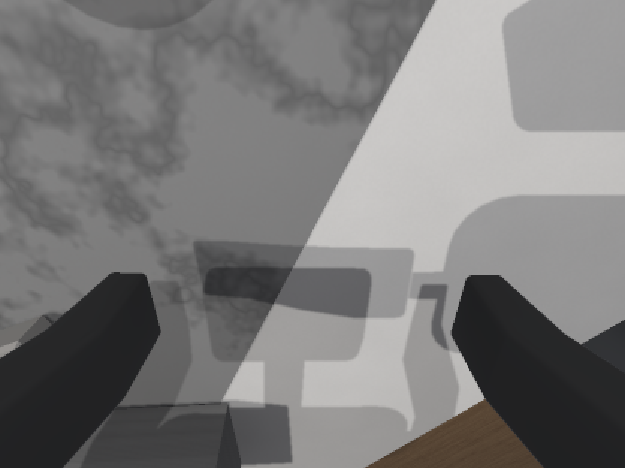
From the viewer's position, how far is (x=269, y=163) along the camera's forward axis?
0.085 metres

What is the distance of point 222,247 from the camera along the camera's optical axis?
0.096 m

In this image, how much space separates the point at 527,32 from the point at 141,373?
0.507ft

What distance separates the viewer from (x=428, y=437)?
5.745 feet

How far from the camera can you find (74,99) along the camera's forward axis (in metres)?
0.075

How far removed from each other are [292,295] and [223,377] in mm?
48

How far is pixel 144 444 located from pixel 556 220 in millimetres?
156

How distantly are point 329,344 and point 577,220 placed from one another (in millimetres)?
88

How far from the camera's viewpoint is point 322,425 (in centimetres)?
14.3

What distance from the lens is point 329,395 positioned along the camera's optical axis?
133mm

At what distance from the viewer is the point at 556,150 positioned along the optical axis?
0.286 feet

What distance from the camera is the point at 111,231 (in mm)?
91

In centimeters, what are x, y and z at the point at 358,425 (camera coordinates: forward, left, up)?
(14.4, -2.0, -8.5)

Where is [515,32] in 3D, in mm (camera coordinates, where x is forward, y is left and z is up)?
(74, -45, 45)

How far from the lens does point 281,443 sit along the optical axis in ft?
0.487

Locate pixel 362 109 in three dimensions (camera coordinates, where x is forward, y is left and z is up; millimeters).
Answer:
(79, -12, 30)
